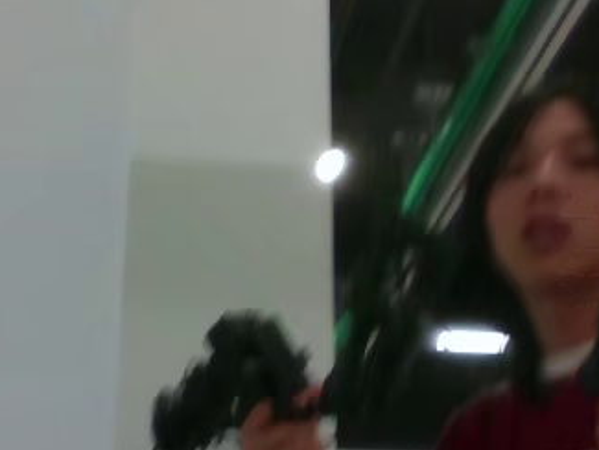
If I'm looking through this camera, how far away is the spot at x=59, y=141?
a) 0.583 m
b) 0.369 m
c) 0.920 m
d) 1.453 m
c
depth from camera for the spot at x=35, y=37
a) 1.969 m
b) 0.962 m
b
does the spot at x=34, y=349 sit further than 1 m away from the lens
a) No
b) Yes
a
